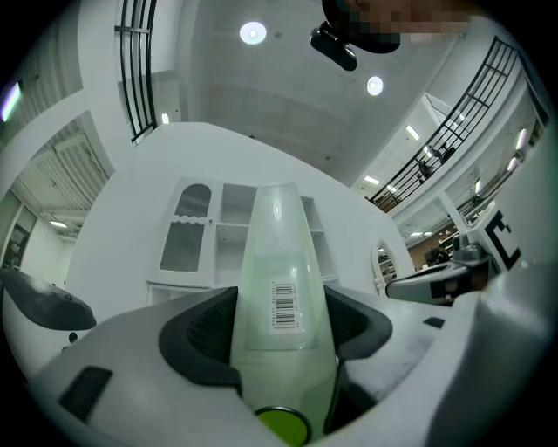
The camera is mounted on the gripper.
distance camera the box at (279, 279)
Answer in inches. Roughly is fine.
The box at (279, 279) sits about 4 in away.
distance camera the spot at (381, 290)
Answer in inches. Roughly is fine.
The spot at (381, 290) sits about 40 in away.
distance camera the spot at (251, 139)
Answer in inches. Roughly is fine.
The spot at (251, 139) sits about 72 in away.
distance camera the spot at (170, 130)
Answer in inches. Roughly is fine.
The spot at (170, 130) sits about 56 in away.
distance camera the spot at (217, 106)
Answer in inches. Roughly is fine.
The spot at (217, 106) sits about 115 in away.
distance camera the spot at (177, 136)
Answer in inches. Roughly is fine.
The spot at (177, 136) sits about 54 in away.
